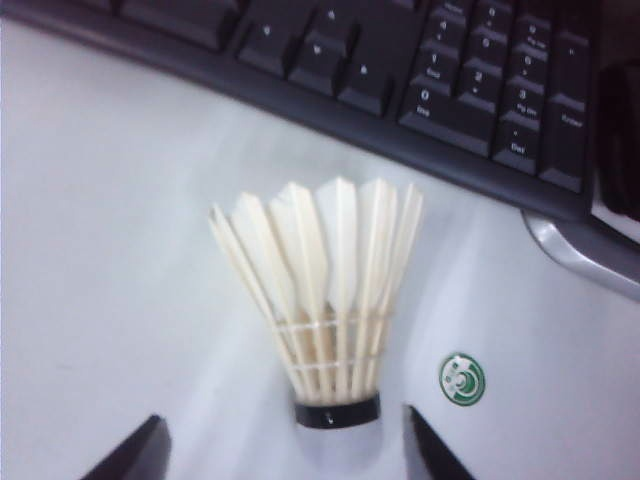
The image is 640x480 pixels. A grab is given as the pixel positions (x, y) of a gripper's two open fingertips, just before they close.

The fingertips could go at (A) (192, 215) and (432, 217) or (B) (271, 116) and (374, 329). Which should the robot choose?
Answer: A

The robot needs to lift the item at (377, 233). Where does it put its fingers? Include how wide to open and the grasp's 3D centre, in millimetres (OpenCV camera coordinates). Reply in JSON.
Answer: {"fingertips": [[169, 251], [441, 278]], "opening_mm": 86, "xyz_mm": [-5, 8, 141]}

